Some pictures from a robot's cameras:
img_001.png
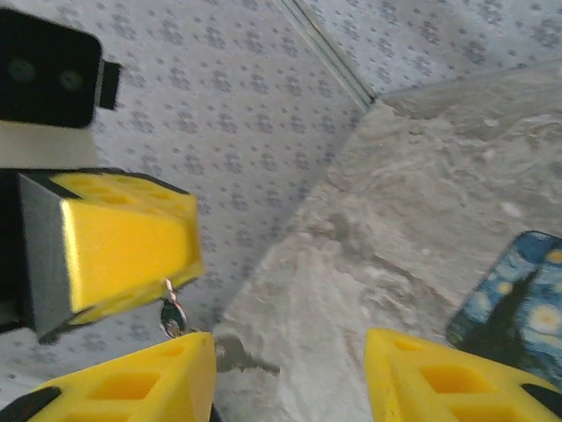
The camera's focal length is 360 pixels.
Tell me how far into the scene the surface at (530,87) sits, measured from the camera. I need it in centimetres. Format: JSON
{"value_cm": 53.1}
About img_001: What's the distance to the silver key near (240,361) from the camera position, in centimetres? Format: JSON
{"value_cm": 62.5}
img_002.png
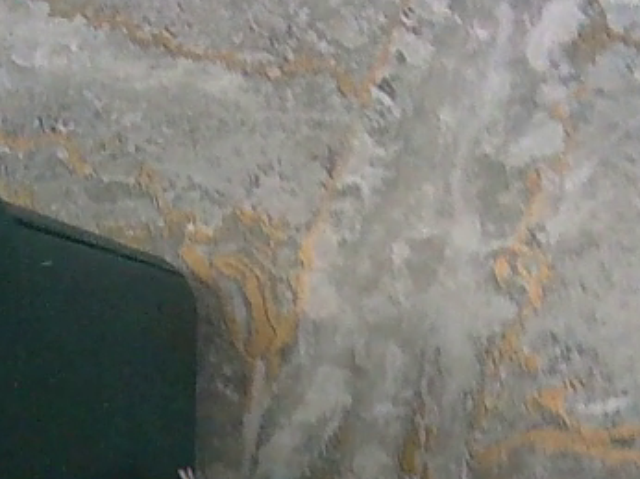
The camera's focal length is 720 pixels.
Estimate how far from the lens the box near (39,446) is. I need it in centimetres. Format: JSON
{"value_cm": 7.7}
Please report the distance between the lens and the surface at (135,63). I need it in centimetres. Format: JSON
{"value_cm": 15.3}
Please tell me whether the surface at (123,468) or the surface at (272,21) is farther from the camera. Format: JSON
{"value": "surface at (272,21)"}
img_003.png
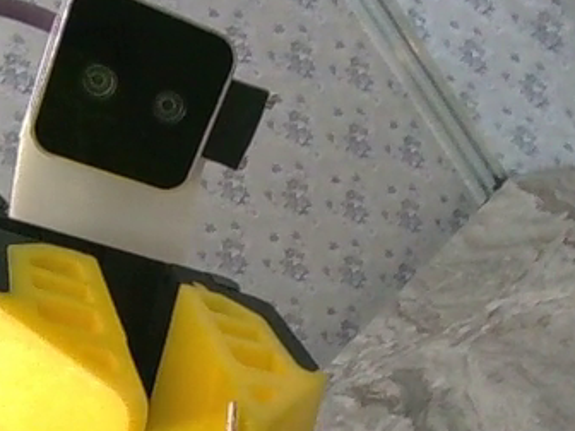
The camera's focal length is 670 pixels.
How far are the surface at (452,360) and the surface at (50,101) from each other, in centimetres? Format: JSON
{"value_cm": 57.9}
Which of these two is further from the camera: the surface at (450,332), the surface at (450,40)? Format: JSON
{"value": "surface at (450,40)"}
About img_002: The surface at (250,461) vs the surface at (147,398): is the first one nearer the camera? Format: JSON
{"value": false}
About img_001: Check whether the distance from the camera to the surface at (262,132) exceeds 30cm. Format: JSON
{"value": true}
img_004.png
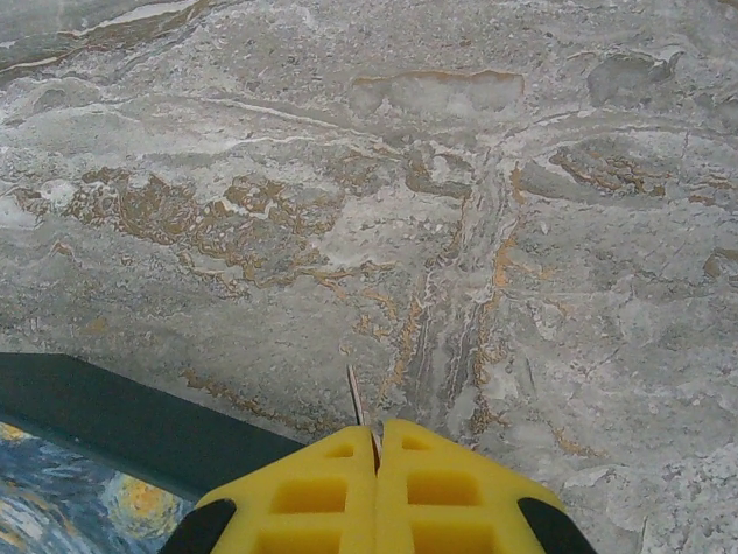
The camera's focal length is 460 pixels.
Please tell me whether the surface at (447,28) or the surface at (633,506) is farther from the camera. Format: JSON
{"value": "surface at (447,28)"}
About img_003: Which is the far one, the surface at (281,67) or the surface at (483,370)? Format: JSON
{"value": "surface at (281,67)"}
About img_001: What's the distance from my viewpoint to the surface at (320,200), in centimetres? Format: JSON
{"value_cm": 76.6}
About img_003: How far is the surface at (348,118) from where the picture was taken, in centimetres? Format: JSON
{"value_cm": 91.4}
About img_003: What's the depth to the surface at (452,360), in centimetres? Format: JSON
{"value_cm": 66.6}
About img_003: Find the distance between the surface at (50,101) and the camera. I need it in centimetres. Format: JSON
{"value_cm": 15.7}
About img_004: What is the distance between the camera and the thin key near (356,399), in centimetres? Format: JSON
{"value_cm": 16.3}
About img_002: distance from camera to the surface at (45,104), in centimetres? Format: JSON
{"value_cm": 15.4}
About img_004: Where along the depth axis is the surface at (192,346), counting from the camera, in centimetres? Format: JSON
{"value_cm": 17.8}
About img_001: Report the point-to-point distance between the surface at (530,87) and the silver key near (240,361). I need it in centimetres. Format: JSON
{"value_cm": 63.6}
